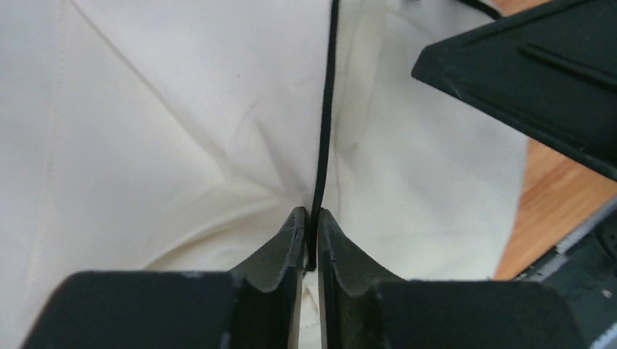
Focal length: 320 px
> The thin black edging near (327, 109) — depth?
Roughly 8.5 inches.
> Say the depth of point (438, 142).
Close to 9.6 inches.
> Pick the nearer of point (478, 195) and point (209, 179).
Point (209, 179) sits closer.
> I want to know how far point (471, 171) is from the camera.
10.0 inches.
